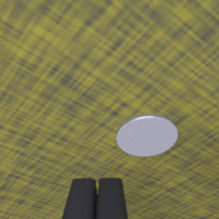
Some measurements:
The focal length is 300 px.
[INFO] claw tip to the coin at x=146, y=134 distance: 1.2 inches
